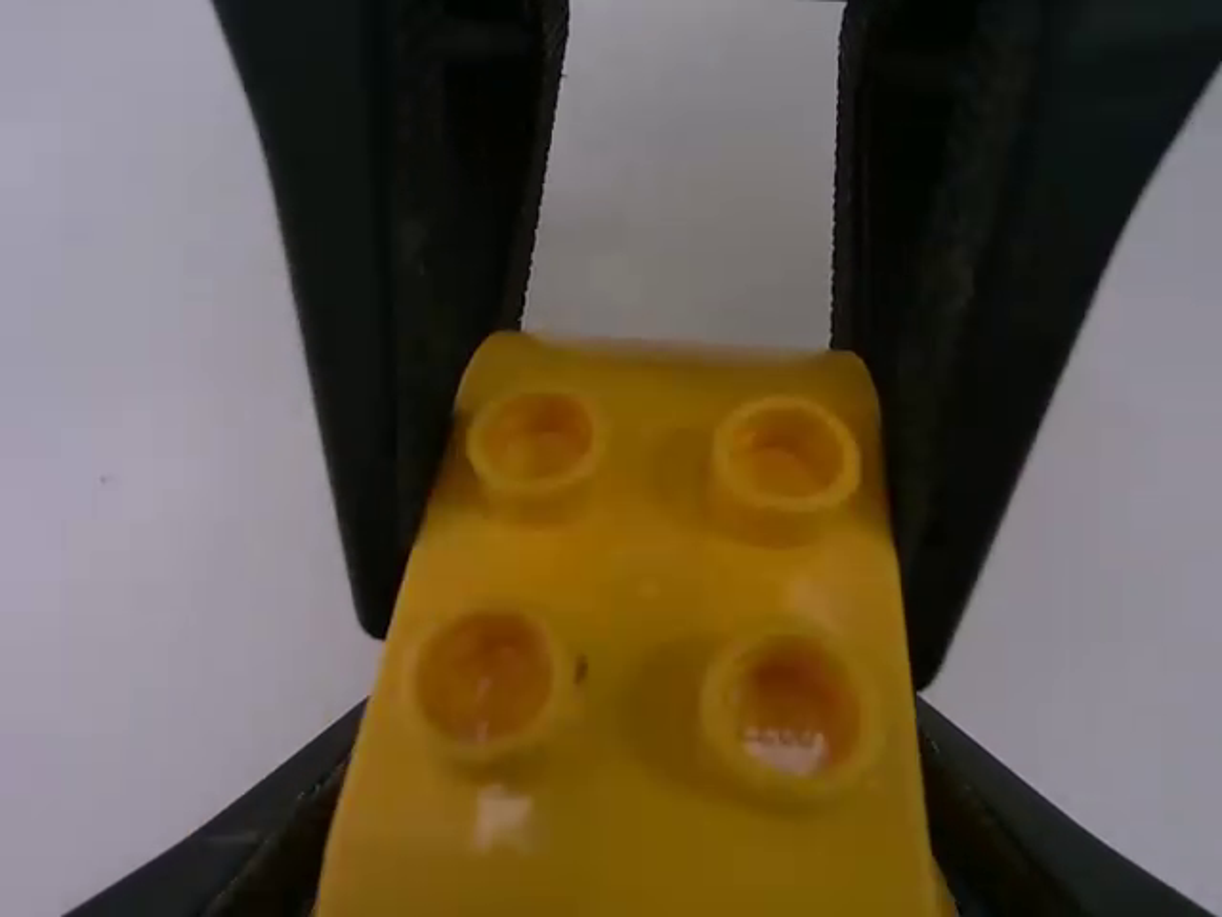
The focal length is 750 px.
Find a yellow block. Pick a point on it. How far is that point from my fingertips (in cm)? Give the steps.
Where the fingertips would meet: at (631, 736), depth ~ 9.5 cm
Yellow block: at (642, 702), depth ~ 4.8 cm
Ahead = object depth - fingertip depth = 4.8 - 9.5 = -4.7 cm
Right of the fingertips ~ 0.1 cm
Down from the fingertips ~ -1.9 cm
Total distance = sqrt(ahead**2 + right**2 + down**2) = sqrt((-4.7)**2 + 0.1**2 + (-1.9)**2) = 5.1 cm
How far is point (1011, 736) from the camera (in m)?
0.101
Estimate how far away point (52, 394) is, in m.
0.138
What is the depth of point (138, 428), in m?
0.133
